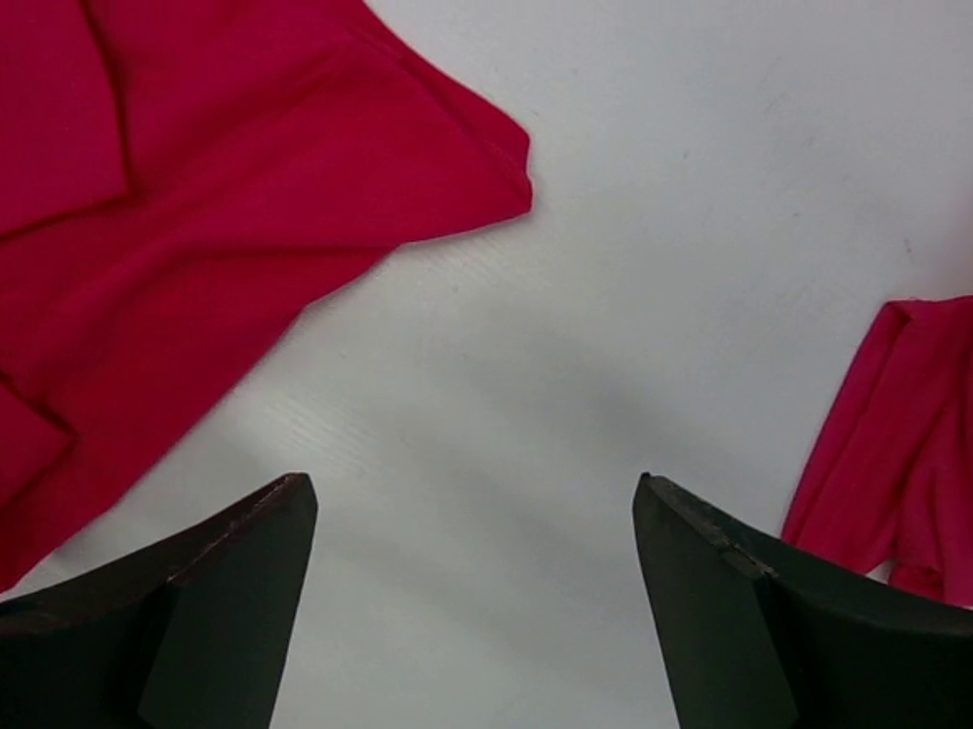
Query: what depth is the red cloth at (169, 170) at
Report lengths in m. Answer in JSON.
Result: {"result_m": 0.281}
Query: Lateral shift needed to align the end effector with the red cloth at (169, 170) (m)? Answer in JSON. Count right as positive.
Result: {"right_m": -0.131}
